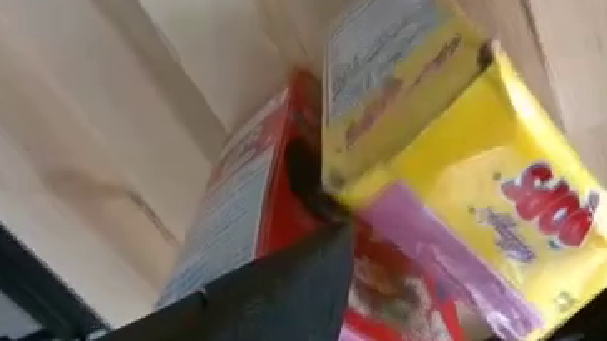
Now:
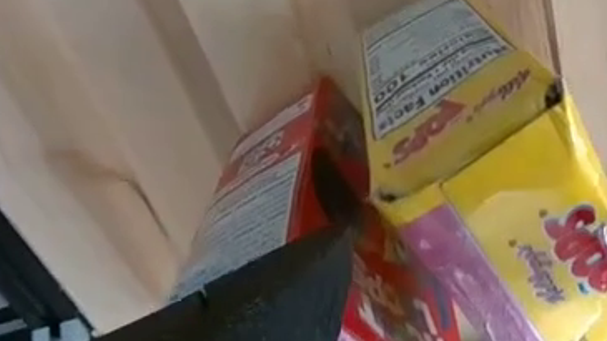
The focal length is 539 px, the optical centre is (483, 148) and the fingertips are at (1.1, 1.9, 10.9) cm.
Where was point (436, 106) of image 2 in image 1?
[381, 85]
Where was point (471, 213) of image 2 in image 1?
[424, 185]
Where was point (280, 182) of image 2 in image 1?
[255, 175]
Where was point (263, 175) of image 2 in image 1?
[242, 171]
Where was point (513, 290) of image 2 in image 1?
[482, 254]
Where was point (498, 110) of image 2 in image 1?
[435, 80]
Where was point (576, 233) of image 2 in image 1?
[535, 192]
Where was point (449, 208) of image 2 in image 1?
[401, 183]
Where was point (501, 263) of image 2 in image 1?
[464, 230]
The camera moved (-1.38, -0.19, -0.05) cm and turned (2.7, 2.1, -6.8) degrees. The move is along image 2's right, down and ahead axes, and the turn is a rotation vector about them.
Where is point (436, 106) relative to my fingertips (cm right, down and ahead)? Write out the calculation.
Same point in image 1: (381, 85)
Lens distortion: small
Corrected for the turn = (381, 85) rotated by (-2.7, -2.1, 6.8) degrees = (368, 97)
Shift in x = 368 − 436 = -68 px
Pixels from centre = 368 − 483 = -115 px
Depth = (focal length × move right − pixels from centre × move ahead) / shift = (539 × (-1.38) − (-115) × (-0.05)) / (-68) = (-743.82 − 5.75) / (-68) = -749.57 / (-68) = 11.0 cm
Right of the camera = (x − centre x) × depth / focal length = (436 − 483) × 11.0 / 539 = -1.0 cm
Down from the camera = (y − centre y) × depth / focal length = (106 − 148) × 11.0 / 539 = -0.9 cm
From the fingertips = (right, down, depth) − fingertips = (-1.0, -0.9, 11.0) − (1.1, 1.9, 10.9) = (-2.1, -2.8, 0.1) cm
Would closing now pinch that exact spot? no
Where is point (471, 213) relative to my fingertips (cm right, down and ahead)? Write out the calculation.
Same point in image 1: (424, 185)
Lens distortion: small
Corrected for the turn = (424, 185) rotated by (-2.7, -2.1, 6.8) degrees = (398, 202)
Shift in x = 398 − 471 = -73 px
Pixels from centre = 398 − 483 = -85 px
Depth = (focal length × move right − pixels from centre × move ahead) / shift = (539 × (-1.38) − (-85) × (-0.05)) / (-73) = (-743.82 − 4.25) / (-73) = -748.07 / (-73) = 10.2 cm
Right of the camera = (x − centre x) × depth / focal length = (471 − 483) × 10.2 / 539 = -0.2 cm
Down from the camera = (y − centre y) × depth / focal length = (213 − 148) × 10.2 / 539 = 1.2 cm
From the fingertips = (right, down, depth) − fingertips = (-0.2, 1.2, 10.2) − (1.1, 1.9, 10.9) = (-1.3, -0.7, -0.7) cm
Would closing now pinch that exact spot? yes
